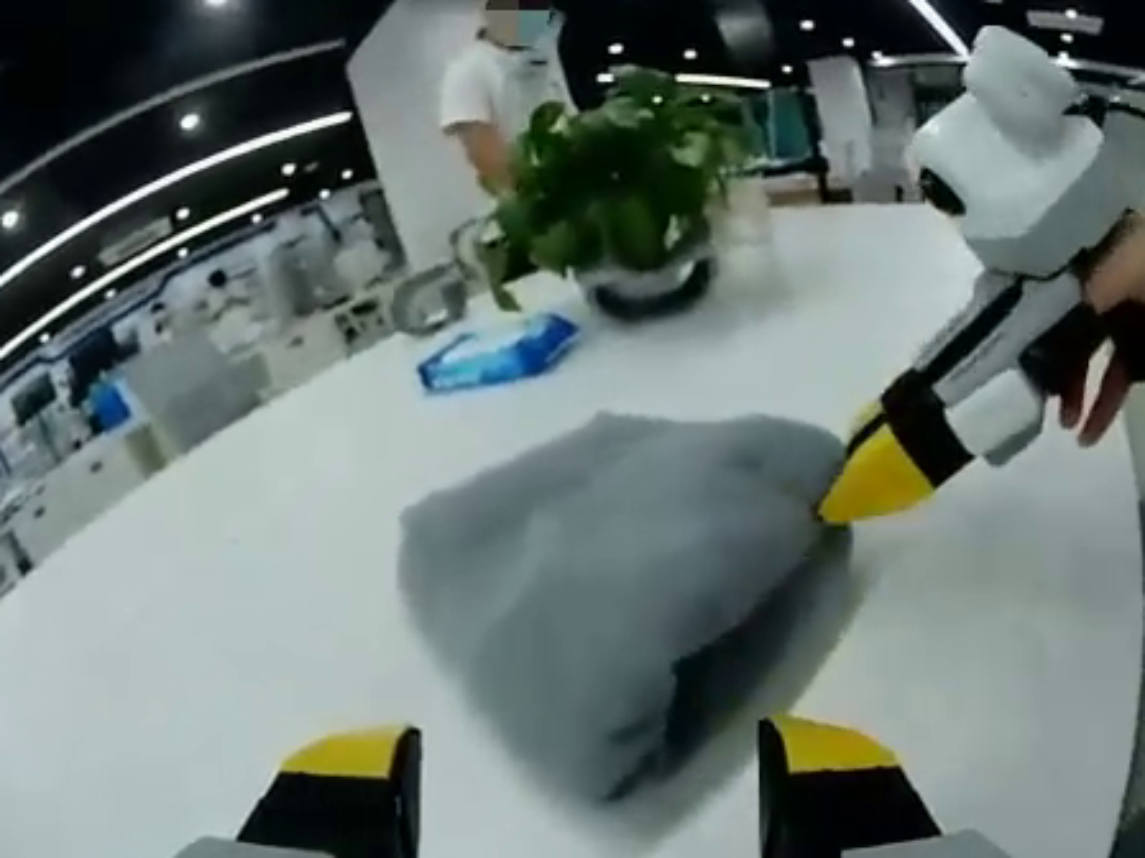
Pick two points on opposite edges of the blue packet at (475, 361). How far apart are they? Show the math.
Real size: about 19.1 cm
Edges: (419, 378), (578, 331)
Apparent size = sqrt((578 - 419)^2 + (378 - 331)^2) = 166 px
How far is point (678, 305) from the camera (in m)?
0.612
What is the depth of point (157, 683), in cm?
27.1
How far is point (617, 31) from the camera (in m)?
3.676
